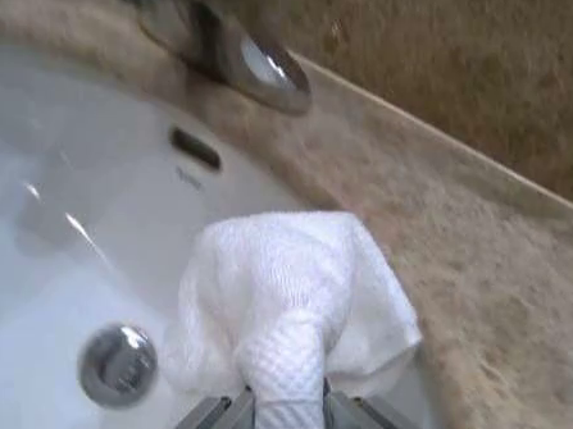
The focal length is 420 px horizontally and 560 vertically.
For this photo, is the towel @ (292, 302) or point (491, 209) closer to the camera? towel @ (292, 302)
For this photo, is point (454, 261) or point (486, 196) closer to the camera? point (454, 261)
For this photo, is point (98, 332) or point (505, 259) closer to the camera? point (505, 259)
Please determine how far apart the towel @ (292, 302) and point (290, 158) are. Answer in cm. 12.8
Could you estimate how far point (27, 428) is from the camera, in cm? 27.8
